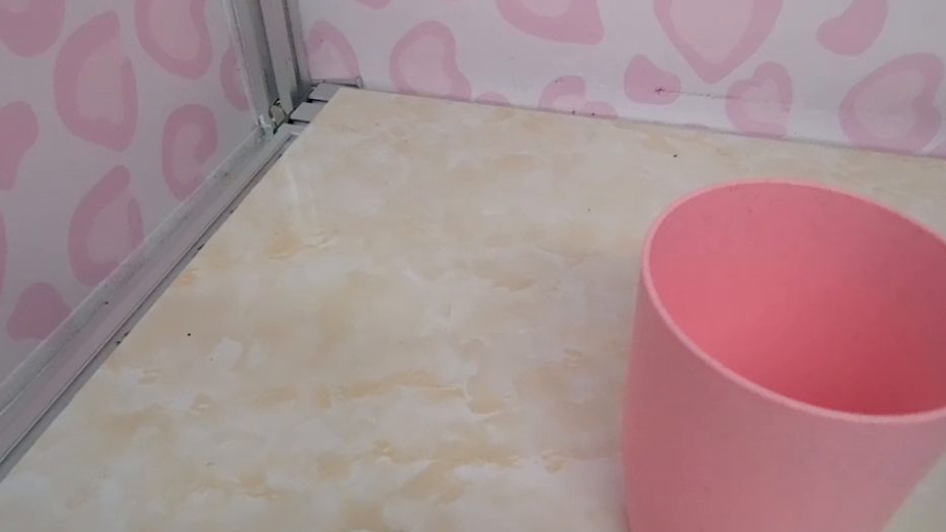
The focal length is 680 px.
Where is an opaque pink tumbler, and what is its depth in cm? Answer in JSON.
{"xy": [818, 325], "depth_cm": 20.1}
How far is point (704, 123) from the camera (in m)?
0.44
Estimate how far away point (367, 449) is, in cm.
25.1
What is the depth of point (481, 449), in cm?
25.1
